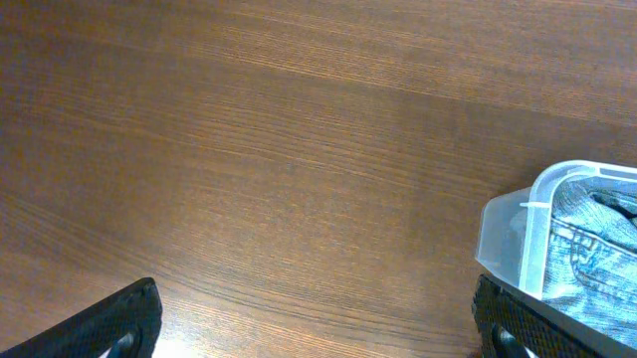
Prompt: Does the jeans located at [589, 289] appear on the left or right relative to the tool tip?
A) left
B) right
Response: B

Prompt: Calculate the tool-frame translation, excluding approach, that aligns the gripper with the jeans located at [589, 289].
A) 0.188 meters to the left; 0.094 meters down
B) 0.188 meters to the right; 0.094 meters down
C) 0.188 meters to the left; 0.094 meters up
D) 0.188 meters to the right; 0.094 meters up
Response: B

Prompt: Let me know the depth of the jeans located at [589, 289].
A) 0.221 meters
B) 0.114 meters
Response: A

